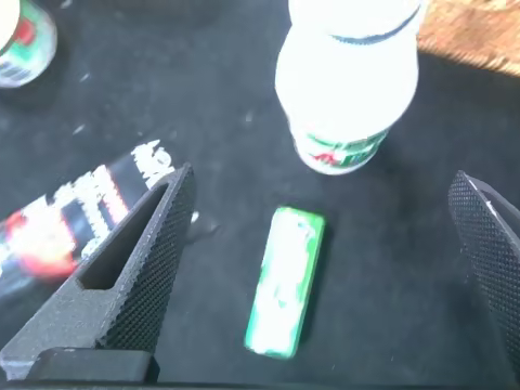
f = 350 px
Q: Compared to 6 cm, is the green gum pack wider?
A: No.
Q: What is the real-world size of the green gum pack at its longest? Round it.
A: 9 cm.
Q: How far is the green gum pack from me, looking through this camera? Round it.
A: 20 cm.
